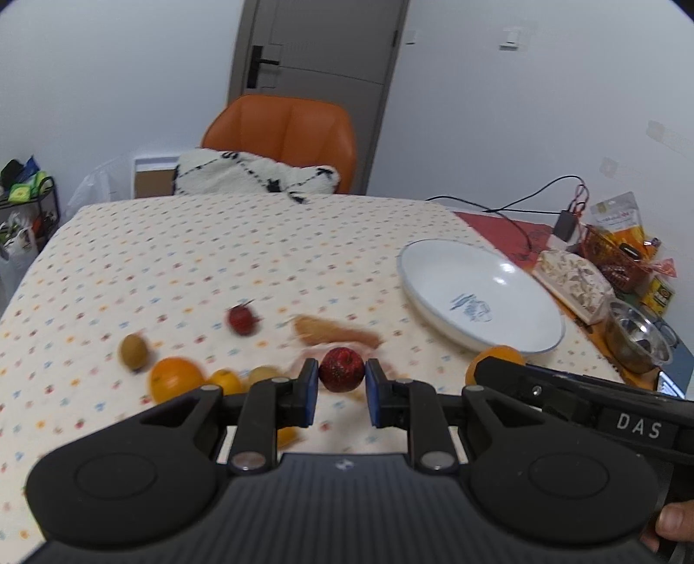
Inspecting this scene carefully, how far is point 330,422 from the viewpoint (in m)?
0.212

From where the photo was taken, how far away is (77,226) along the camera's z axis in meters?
0.350

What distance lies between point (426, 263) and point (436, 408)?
0.314 metres

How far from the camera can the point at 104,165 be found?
1262 millimetres

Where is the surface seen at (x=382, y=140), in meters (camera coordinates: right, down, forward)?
(0.226, -0.877, 1.751)

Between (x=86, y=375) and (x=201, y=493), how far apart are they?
226 millimetres

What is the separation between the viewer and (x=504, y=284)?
15.34 inches

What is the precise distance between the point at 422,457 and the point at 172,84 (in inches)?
70.06

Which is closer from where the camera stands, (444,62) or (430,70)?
(444,62)

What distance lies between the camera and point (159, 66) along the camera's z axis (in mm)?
1106

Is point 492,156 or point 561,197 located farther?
point 492,156

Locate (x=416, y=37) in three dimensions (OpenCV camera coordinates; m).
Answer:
(0.389, -1.361, 1.310)

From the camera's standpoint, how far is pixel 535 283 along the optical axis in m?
0.369

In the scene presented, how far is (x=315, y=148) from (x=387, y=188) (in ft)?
2.996

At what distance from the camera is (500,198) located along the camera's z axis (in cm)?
105.8

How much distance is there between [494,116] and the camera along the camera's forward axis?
1.006m

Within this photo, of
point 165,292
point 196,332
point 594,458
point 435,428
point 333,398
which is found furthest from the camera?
point 165,292

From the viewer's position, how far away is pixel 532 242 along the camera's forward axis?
64.5 centimetres

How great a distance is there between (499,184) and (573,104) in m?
0.433

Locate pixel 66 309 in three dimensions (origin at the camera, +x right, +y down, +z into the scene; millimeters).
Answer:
(-272, 20, 228)

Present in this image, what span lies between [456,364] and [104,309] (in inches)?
13.36

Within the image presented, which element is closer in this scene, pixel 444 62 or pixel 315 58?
pixel 444 62

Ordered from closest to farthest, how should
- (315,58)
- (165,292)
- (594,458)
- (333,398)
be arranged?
(594,458) → (333,398) → (165,292) → (315,58)
